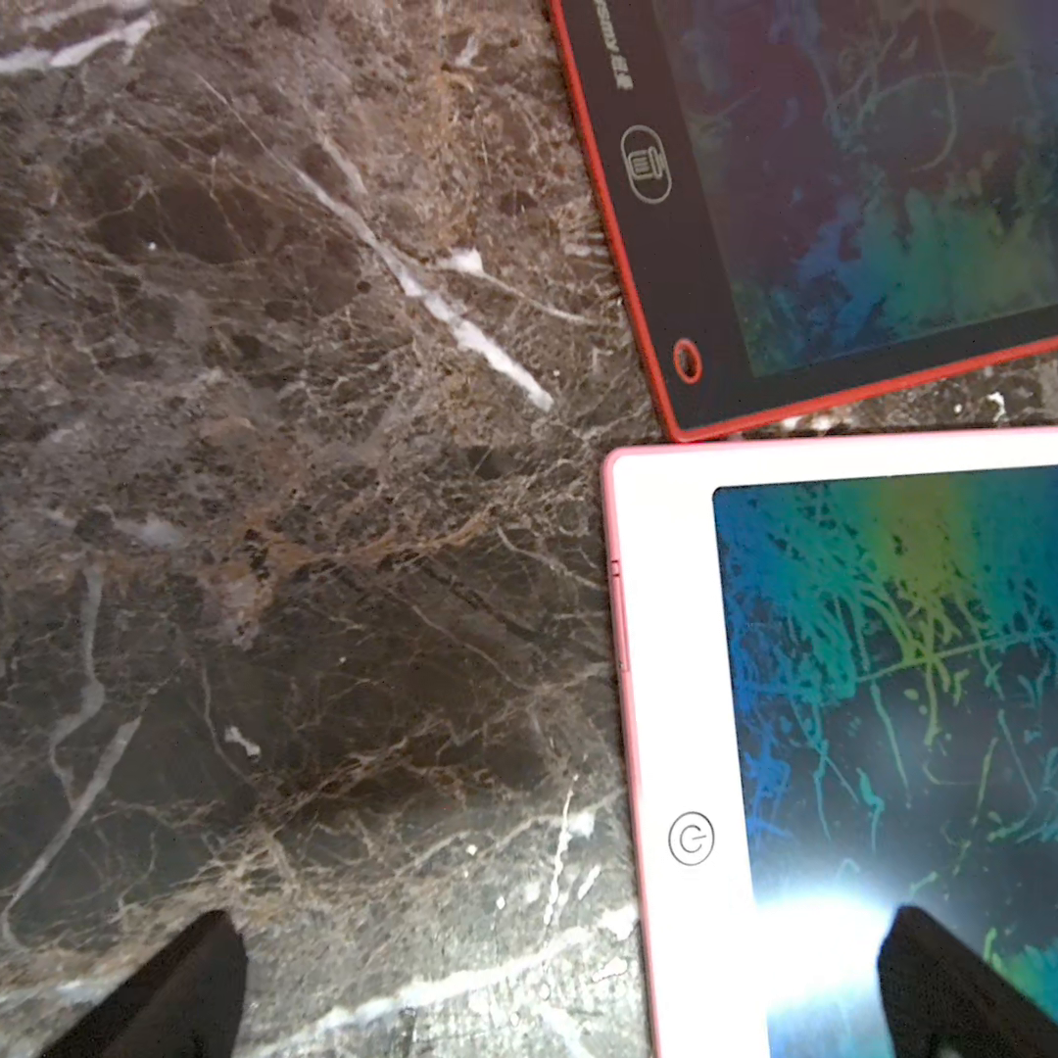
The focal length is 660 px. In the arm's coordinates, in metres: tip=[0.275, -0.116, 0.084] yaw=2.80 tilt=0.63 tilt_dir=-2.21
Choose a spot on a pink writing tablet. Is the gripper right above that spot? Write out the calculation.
Pink writing tablet: at (1027, 679)
Spot straight below the gripper: (504, 830)
Offset right in the image ≈ 0.147 m
Offset up in the image ≈ 0.033 m
Image right, in the arm's axes = (cos(yaw), sin(yaw)) = (cos(2.80), sin(2.80)) = (-0.942, 0.335)
Image up, in the arm's axes = (-sin(yaw), cos(yaw)) = (-0.335, -0.942)
Move = offset right × image right + offset up × image up = 0.147 × (-0.942, 0.335) + 0.033 × (-0.335, -0.942) = (-0.150, 0.018) m
Goal = tip + move = (0.275, -0.116) + (-0.150, 0.018) = (0.125, -0.098) m
Length of the move = √((-0.150)² + 0.018²) = 0.151 m
Lined up (within 0.02 m)? 0.151 ≥ 0.02, so no
